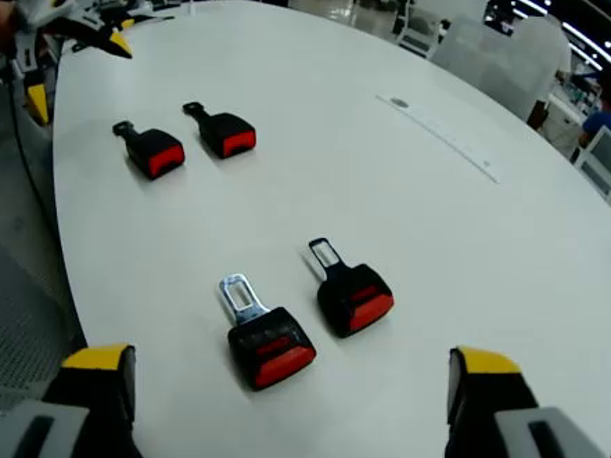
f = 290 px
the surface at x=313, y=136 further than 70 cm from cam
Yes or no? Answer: no
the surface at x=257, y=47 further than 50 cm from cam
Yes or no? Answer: yes
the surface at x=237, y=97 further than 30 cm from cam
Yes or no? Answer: yes
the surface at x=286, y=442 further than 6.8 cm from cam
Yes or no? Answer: yes
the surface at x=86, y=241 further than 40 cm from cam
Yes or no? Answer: no
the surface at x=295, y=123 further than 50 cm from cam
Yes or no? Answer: no
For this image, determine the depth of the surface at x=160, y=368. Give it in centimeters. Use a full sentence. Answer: The camera is separated from the surface at x=160, y=368 by 17.4 cm.
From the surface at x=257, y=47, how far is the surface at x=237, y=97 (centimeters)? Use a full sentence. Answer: From the surface at x=257, y=47 to the surface at x=237, y=97 it is 32.9 cm.
